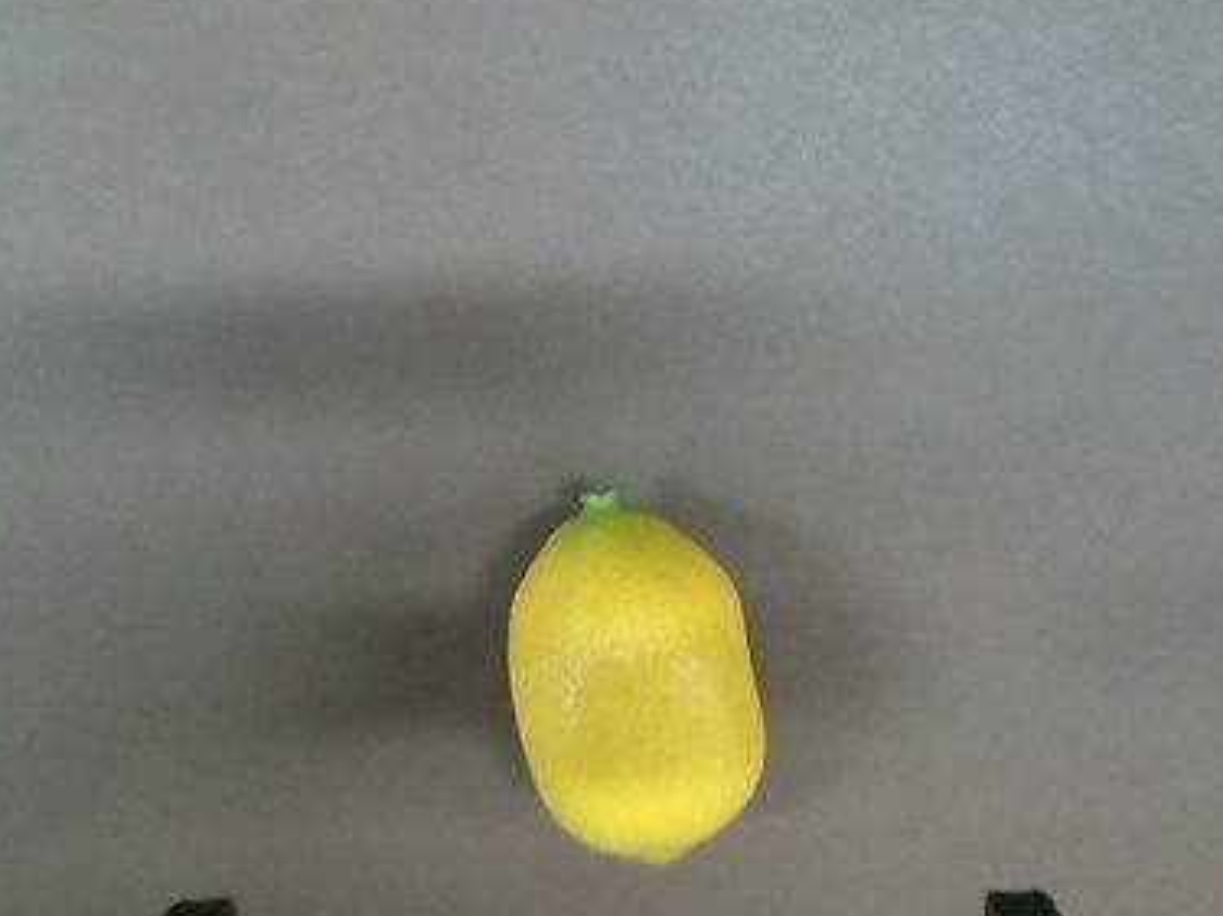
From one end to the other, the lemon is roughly 9cm.
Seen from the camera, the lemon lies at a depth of 29cm.
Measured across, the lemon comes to 6cm.
